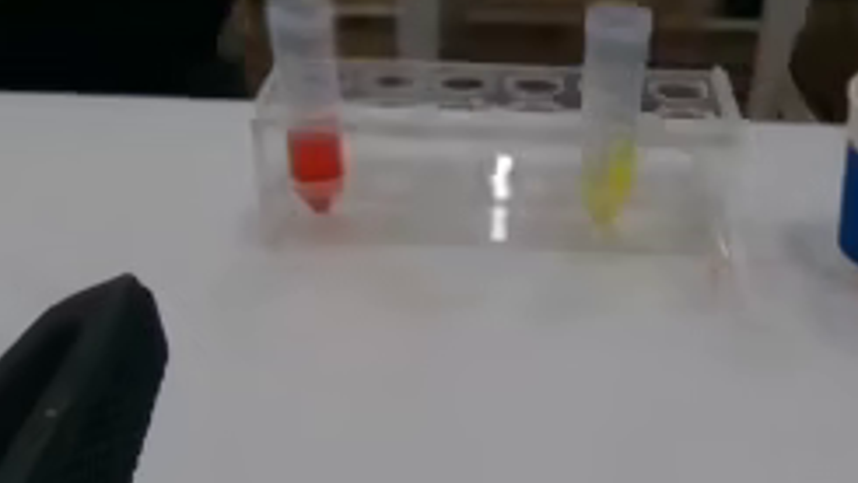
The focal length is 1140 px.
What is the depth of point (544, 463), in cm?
45.9
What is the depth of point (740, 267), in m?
0.578
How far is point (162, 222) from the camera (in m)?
0.604
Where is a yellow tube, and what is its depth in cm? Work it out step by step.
Location: (607, 124)
Endpoints: (605, 225), (619, 2)
Apparent size = sqrt((619 - 605)^2 + (225 - 2)^2) = 223 px
Actual size: about 11.1 cm
Depth = focal length * actual size / apparent size = 1140 * 11.1 / 223 = 56.7 cm
